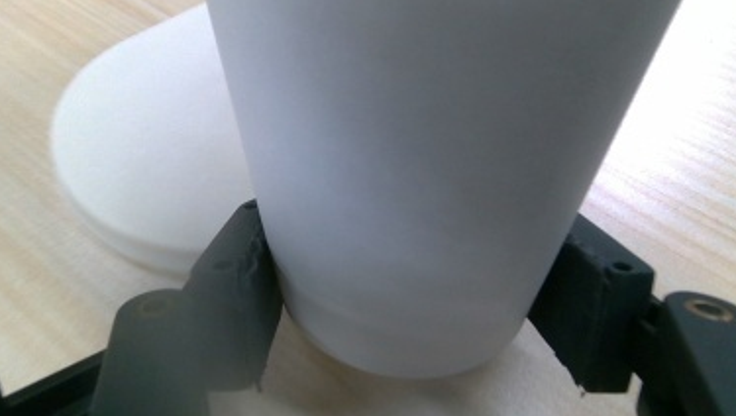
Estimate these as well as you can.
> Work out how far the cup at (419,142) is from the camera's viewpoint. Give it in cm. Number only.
4.6
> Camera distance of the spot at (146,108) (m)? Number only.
0.133
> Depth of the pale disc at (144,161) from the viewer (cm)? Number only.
12.2
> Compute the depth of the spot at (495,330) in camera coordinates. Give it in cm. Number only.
7.8
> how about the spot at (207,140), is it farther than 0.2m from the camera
No
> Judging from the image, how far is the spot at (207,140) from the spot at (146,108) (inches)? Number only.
1.0
